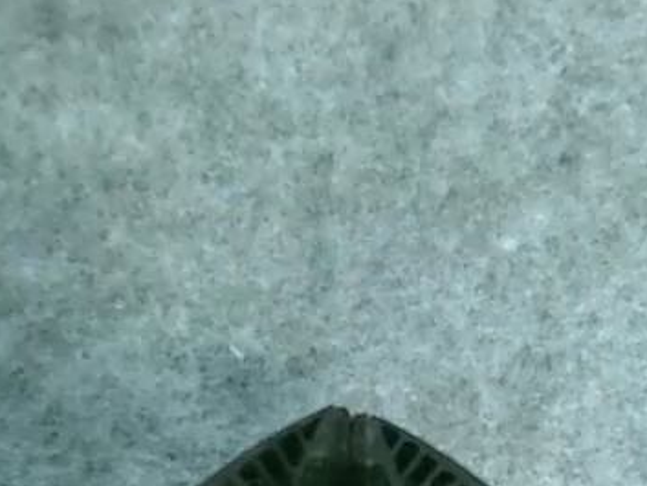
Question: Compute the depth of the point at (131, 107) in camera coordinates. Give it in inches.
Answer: Roughly 5.6 in.

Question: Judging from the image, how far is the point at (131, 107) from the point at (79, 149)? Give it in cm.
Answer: Roughly 1.1 cm.

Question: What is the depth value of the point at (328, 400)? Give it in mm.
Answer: Roughly 137 mm.

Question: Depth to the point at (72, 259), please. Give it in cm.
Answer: Roughly 14.0 cm.

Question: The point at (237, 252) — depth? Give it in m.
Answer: Roughly 0.140 m.

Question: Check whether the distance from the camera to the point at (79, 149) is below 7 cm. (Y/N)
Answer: N.

